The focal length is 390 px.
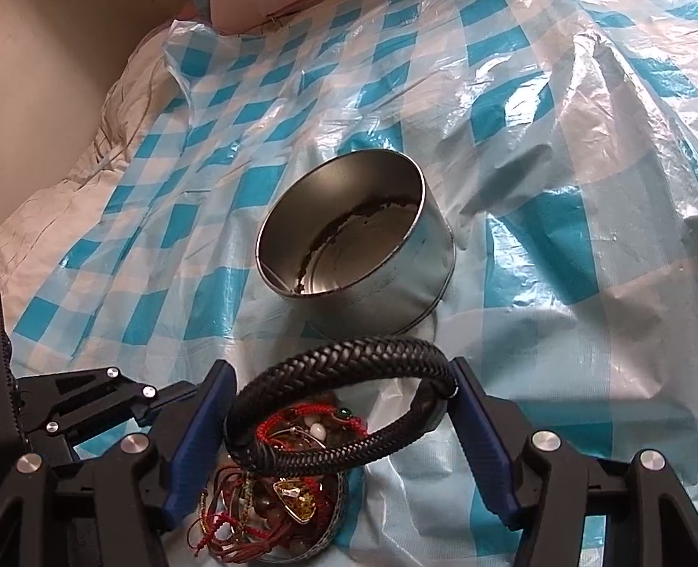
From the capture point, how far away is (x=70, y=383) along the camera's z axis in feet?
0.570

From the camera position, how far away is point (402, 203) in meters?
0.230

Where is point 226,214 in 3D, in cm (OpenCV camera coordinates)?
(-10.8, -6.0, 32.6)

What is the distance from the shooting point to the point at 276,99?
476 millimetres

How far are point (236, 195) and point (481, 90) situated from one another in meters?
0.224

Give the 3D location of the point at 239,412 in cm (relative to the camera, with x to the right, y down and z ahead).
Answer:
(-2.8, 3.4, 9.4)

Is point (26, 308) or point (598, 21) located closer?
point (598, 21)

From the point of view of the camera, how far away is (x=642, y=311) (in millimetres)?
110

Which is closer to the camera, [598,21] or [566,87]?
[566,87]

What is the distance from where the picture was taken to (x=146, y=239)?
0.390 meters

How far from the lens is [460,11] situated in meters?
0.345

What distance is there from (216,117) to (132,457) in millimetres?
592

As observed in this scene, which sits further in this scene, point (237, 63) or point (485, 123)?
point (237, 63)

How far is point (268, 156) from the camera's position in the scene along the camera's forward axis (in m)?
0.346

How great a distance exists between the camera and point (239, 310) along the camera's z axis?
0.838 ft

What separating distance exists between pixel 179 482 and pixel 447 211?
0.622 feet

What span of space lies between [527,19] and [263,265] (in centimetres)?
31.0
